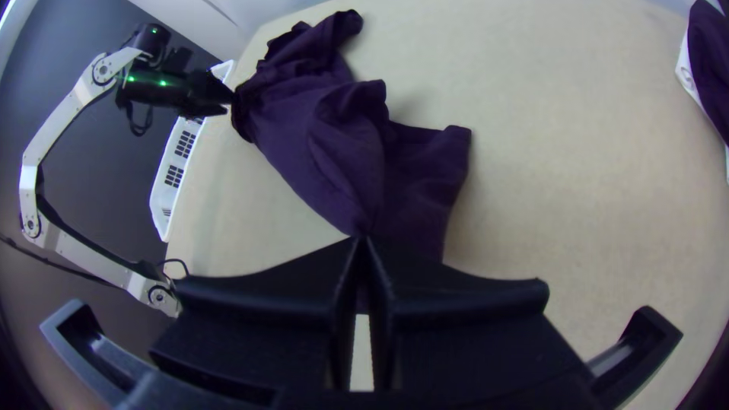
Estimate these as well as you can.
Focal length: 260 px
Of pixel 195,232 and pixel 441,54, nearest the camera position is pixel 441,54.
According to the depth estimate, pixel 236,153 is 443mm from the camera.
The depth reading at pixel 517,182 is 199mm.
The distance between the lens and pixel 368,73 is 313mm.
